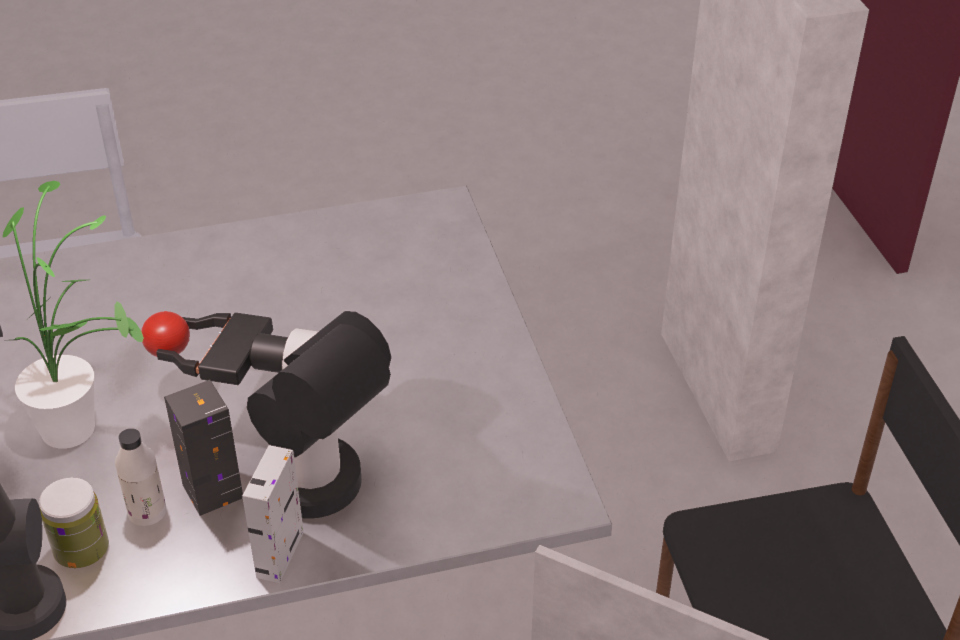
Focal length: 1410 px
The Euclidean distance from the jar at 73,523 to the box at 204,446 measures 0.20 m.
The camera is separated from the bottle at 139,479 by 1.98 m.
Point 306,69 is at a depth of 4.74 m.
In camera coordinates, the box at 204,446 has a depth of 1.98 m.
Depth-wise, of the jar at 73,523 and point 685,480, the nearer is the jar at 73,523.
